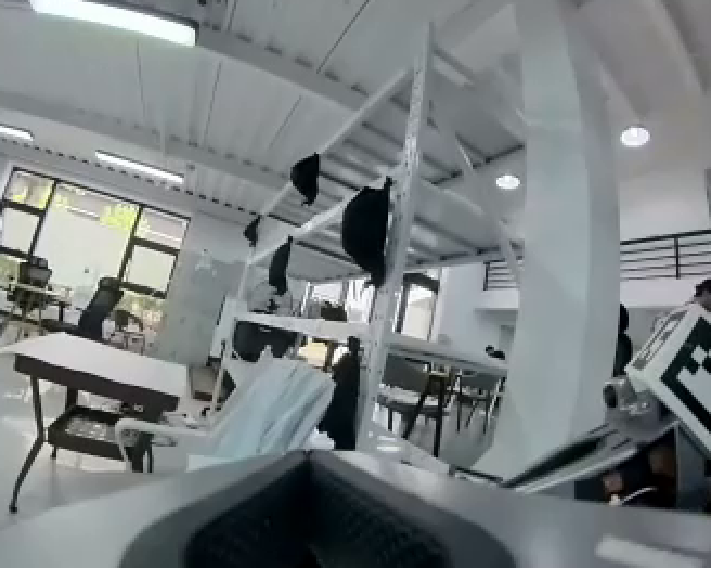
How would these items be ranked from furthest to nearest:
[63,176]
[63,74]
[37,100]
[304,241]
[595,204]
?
[63,176] → [37,100] → [63,74] → [304,241] → [595,204]

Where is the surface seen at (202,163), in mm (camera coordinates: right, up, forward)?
(-1828, 1494, 3575)

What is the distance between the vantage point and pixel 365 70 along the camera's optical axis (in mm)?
2198

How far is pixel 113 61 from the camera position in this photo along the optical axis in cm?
210.0

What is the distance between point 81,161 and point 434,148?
15.927 feet

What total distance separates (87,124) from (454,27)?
3873 millimetres

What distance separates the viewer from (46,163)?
3.317m

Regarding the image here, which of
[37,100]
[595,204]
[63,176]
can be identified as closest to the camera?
[595,204]

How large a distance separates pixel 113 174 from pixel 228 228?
6.204 ft

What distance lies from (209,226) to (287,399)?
4461 millimetres

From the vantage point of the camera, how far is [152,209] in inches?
161.79

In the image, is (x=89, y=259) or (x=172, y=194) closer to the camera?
(x=89, y=259)

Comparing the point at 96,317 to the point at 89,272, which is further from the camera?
the point at 89,272

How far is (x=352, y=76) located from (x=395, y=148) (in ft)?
4.270

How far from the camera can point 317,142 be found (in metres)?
3.203

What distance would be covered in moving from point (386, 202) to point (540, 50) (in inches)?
38.21

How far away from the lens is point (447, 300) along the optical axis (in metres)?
5.224

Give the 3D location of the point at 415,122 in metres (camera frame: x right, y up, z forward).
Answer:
(0.169, 0.435, 0.840)

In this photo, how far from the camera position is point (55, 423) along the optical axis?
92.8cm

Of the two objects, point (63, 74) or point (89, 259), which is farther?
point (89, 259)

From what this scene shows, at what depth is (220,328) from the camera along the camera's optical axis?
178.11 inches

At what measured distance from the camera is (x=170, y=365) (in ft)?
4.766

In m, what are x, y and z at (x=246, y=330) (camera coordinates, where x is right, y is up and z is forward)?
(-0.930, -0.401, 2.659)
